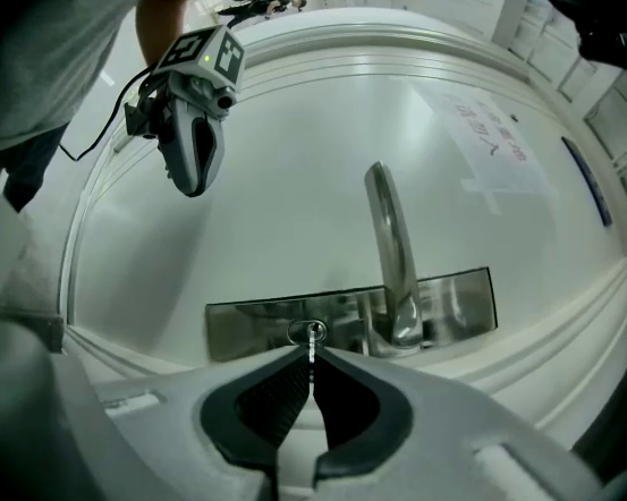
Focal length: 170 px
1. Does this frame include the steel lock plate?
yep
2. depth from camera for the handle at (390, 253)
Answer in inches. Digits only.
4.2
